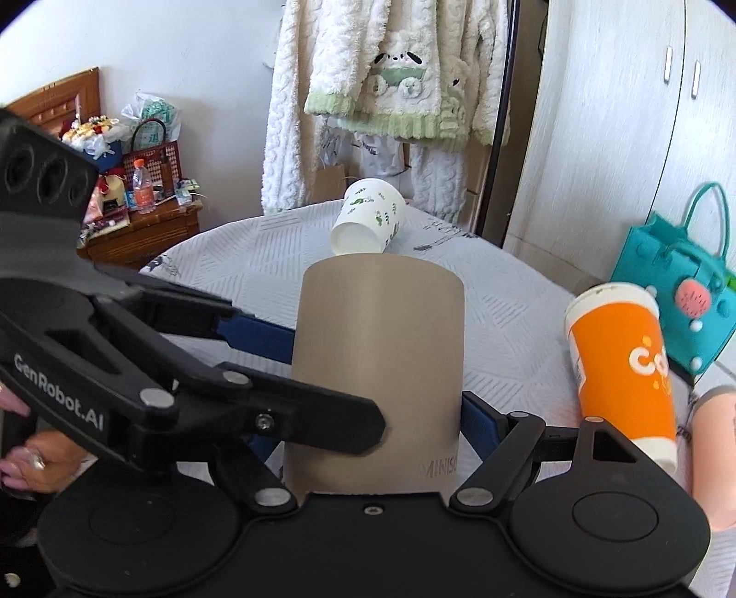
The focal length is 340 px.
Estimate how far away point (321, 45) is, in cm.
51.1
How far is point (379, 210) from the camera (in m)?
0.32
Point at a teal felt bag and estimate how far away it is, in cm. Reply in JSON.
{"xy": [650, 268], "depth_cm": 48.1}
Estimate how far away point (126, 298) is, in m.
0.10
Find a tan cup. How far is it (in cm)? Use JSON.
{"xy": [382, 322], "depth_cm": 11.4}
